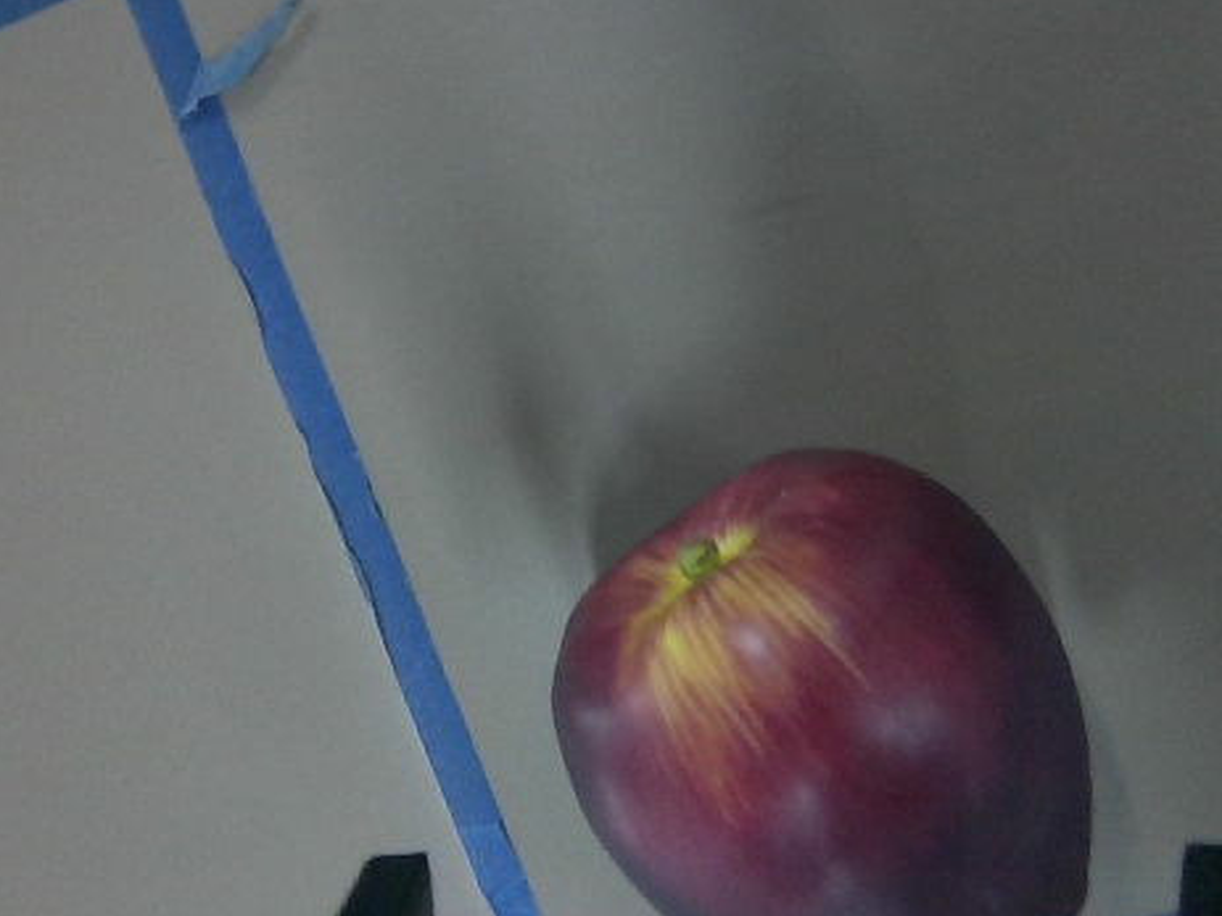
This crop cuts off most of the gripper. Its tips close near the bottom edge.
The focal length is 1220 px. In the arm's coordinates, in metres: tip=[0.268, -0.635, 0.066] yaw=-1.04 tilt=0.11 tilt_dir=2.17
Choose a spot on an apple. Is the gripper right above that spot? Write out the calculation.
Apple: at (835, 729)
Spot straight below the gripper: (800, 862)
Error right in the image ≈ 0.004 m
Error up in the image ≈ 0.017 m
Image right, in the arm's axes = (cos(yaw), sin(yaw)) = (cos(-1.04), sin(-1.04)) = (0.506, -0.862)
Image up, in the arm's axes = (-sin(yaw), cos(yaw)) = (0.862, 0.506)
Move = error right · image right + error up · image up = 0.004 · (0.506, -0.862) + 0.017 · (0.862, 0.506) = (0.017, 0.005) m
New position = tip + move = (0.268, -0.635) + (0.017, 0.005) = (0.285, -0.630) m
Length of the move = √(0.017² + 0.005²) = 0.018 m
Lined up (within 0.02 m)? 0.018 < 0.02, so yes
